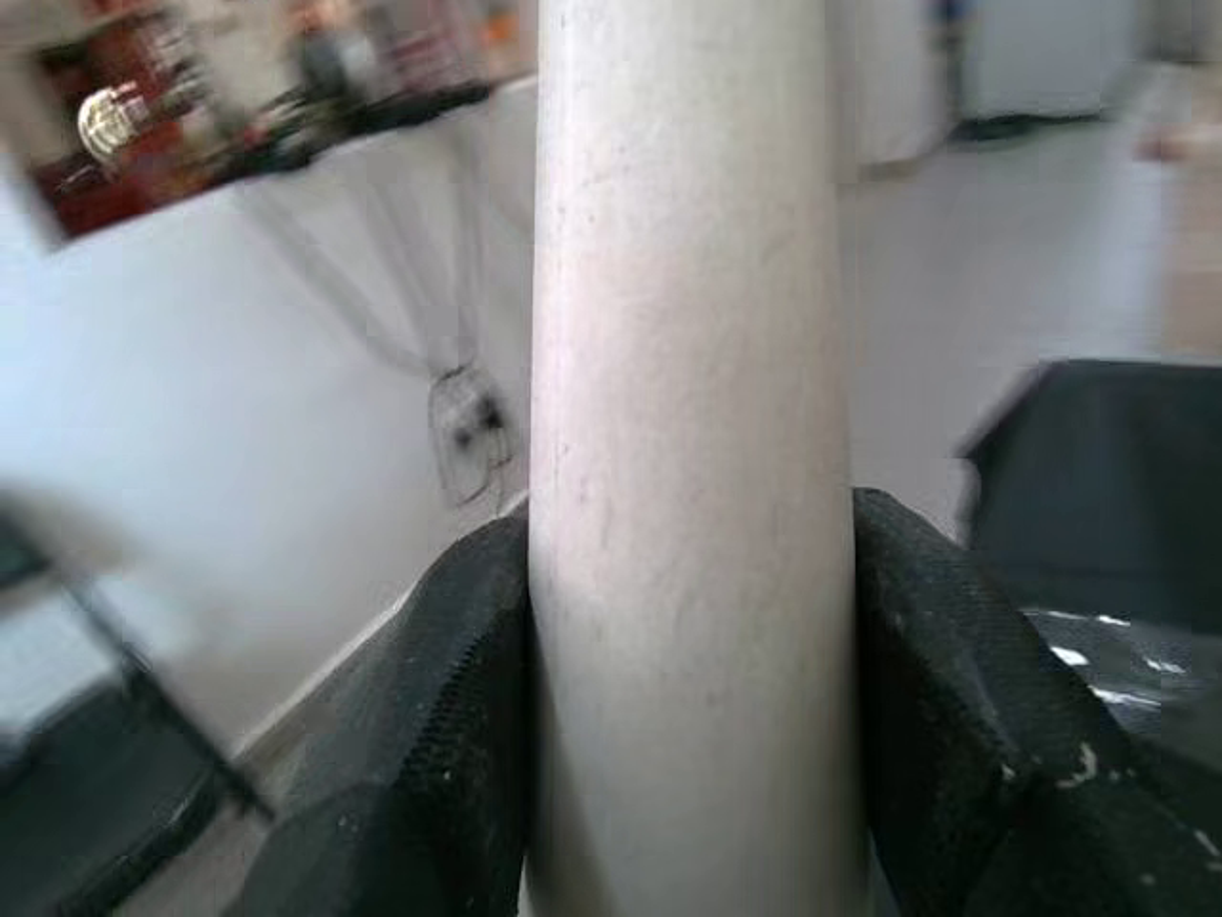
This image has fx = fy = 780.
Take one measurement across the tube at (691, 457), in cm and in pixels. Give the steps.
Physical size ≈ 3.1 cm
Endpoints: (534, 460), (847, 456)
Size in pixels = √((847 − 534)² + (460 − 456)²) = 313 px
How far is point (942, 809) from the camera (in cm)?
6.2
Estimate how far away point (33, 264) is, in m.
0.860
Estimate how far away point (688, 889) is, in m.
0.069
